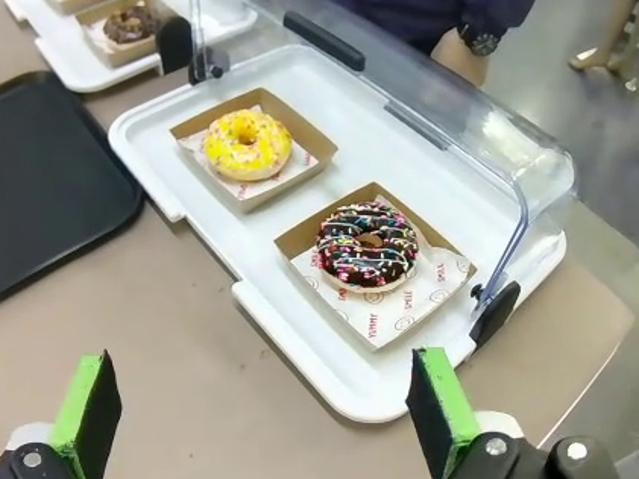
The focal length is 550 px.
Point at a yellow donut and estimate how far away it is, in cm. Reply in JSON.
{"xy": [245, 144], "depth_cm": 60.6}
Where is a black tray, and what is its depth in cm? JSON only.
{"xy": [15, 185], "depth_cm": 57.9}
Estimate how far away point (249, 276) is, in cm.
50.2
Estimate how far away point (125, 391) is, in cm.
42.4
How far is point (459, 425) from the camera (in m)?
0.11
